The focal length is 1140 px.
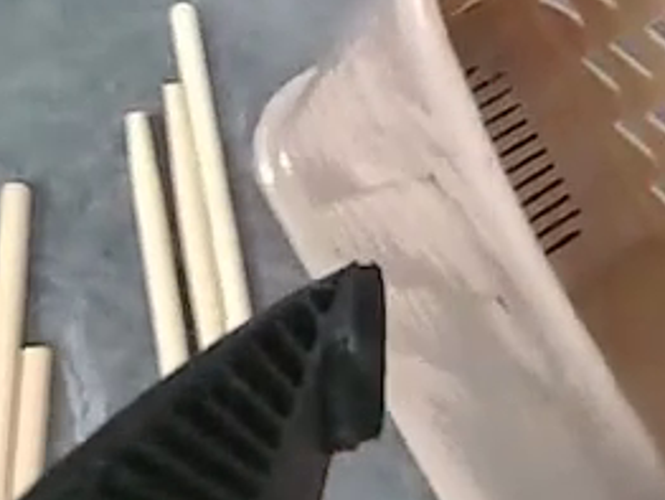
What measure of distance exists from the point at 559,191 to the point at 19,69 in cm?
11.7

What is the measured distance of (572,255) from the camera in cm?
25.1

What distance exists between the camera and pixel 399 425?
25.0 cm

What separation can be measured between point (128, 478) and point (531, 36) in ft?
0.554

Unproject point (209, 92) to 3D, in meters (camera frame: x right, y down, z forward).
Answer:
(-0.026, -0.034, 0.249)

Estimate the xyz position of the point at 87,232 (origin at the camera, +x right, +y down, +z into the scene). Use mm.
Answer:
(-50, -4, 246)

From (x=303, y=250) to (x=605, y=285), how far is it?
2.55 inches

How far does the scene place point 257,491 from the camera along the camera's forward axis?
100mm

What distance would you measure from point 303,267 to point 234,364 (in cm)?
13.8

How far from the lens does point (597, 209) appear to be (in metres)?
0.251

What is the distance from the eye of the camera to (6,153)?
0.244m

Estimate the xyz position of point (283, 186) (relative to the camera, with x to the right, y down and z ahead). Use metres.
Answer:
(-0.010, -0.013, 0.243)

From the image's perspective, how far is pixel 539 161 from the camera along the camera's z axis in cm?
25.1

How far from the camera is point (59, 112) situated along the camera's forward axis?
0.804 ft

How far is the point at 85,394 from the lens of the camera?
0.806 ft

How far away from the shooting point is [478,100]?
249 mm
